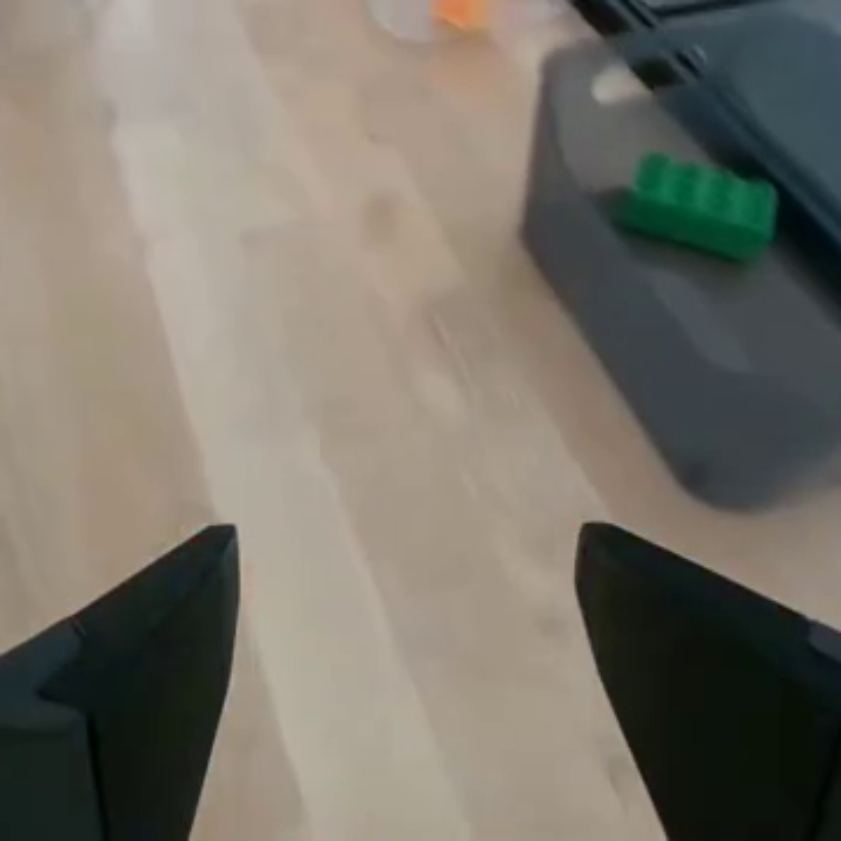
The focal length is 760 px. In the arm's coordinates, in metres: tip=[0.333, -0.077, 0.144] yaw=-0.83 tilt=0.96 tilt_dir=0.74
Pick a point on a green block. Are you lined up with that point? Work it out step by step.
Green block: pixel (694, 206)
Where the gripper would land if lowered vertically: (365, 761)
Gap right in the image ≈ 0.151 m
Gap up in the image ≈ 0.225 m
Image right, in the arm's axes = (cos(yaw), sin(yaw)) = (cos(-0.83), sin(-0.83)) = (0.675, -0.738)
Image up, in the arm's axes = (-sin(yaw), cos(yaw)) = (0.738, 0.675)
Move = gap right × image right + gap up × image up = 0.151 × (0.675, -0.738) + 0.225 × (0.738, 0.675) = (0.268, 0.040) m
Target = tip + move = (0.333, -0.077) + (0.268, 0.040) = (0.601, -0.037) m
Distance to move = √(0.268² + 0.040²) = 0.271 m
Lined up (within 0.02 m)? 0.271 ≥ 0.02, so no
